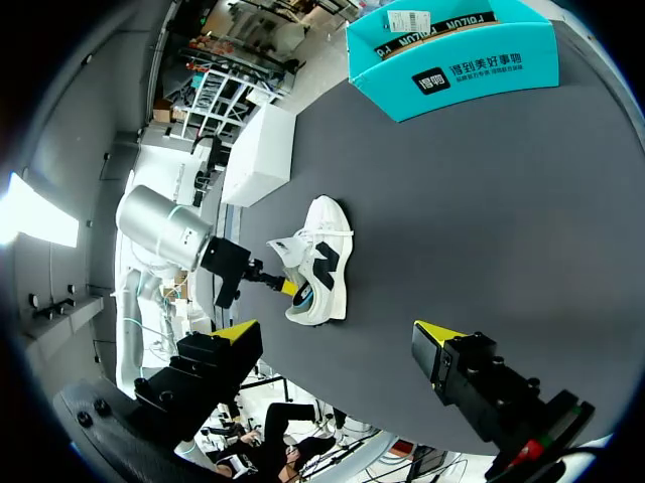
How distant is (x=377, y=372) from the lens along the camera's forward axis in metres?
0.381

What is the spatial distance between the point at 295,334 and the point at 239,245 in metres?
0.604

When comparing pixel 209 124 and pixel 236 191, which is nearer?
pixel 236 191

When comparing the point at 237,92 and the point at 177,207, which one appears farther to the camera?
the point at 237,92

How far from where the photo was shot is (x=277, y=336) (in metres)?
0.667

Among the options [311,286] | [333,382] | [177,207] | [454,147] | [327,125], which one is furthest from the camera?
[327,125]

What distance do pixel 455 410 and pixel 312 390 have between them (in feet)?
1.348

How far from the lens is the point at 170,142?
333.2 cm

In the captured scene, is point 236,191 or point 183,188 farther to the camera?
point 183,188

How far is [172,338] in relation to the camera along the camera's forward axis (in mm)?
1358

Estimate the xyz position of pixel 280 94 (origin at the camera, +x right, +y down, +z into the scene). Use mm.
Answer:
(-951, -2567, 2761)

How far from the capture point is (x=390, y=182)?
40.5cm

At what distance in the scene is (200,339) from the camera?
6.7cm

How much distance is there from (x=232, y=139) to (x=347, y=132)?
5171mm

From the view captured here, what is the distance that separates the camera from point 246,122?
350.6 cm

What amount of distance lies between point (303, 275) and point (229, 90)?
16.013 ft

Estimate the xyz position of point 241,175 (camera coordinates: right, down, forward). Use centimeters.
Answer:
(-33.7, -25.3, 65.8)

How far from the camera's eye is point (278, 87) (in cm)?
252.9

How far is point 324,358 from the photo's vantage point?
0.495m

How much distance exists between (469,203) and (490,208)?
0.038 m

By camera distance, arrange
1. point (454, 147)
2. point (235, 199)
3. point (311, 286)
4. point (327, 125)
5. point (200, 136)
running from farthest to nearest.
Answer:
1. point (200, 136)
2. point (235, 199)
3. point (327, 125)
4. point (311, 286)
5. point (454, 147)

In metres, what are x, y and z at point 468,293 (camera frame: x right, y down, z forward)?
(0.206, 0.072, 0.283)

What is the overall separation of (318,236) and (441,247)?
243 mm
